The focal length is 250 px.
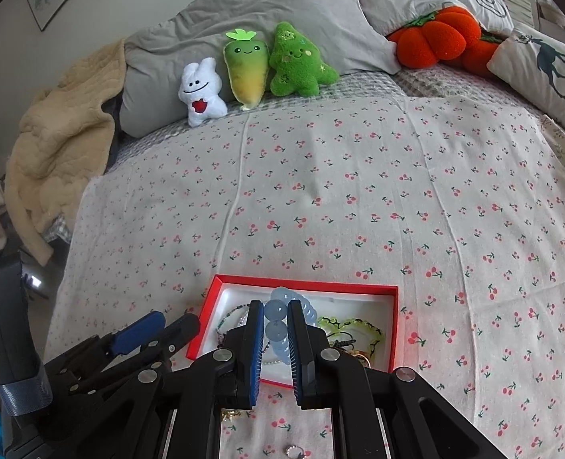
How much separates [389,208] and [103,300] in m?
0.47

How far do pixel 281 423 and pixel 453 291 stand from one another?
215 mm

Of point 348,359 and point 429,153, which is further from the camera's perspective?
point 429,153

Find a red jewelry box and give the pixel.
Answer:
(393,324)

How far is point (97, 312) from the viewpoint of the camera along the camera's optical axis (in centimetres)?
31.5

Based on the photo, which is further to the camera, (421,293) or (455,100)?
(455,100)

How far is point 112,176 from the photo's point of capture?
0.52 metres

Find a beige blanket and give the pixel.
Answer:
(64, 152)

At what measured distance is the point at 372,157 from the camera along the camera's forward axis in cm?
33.7

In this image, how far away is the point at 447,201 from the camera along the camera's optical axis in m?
0.27

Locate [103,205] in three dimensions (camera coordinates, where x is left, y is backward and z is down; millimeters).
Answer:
(457, -509, -68)

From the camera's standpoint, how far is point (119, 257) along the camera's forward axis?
0.38 metres

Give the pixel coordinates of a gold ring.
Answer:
(296, 455)

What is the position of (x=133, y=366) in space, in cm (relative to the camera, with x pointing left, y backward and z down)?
(8.0, -9.9, 7.2)

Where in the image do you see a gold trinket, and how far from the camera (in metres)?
[231, 415], 0.189 metres

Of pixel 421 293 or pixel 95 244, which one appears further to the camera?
pixel 95 244

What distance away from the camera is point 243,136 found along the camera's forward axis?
418 mm

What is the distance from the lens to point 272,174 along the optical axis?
14.66 inches

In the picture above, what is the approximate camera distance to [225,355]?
7.4 centimetres

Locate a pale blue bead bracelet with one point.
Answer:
[277,329]

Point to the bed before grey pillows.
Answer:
(267, 8)

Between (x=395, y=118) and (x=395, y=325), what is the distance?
1.109ft

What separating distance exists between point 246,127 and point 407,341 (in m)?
0.42
